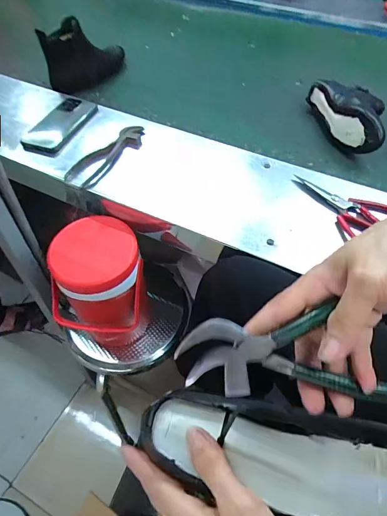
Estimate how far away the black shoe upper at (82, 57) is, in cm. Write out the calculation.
Endpoints: (48, 72), (124, 50)
Real size ≈ 19.6 cm
Size in pixels = sqrt((124 - 48)^2 + (72 - 50)^2) = 79 px
Focal length ≈ 350 px
Distance = focal length * real size / size in pixels = 350 * 19.6 / 79 = 86.8 cm
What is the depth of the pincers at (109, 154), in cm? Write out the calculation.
Endpoints: (68, 183), (136, 126)
Real size ≈ 16.7 cm
Size in pixels = sqrt((136 - 68)^2 + (183 - 126)^2) = 89 px
Distance = focal length * real size / size in pixels = 350 * 16.7 / 89 = 65.7 cm
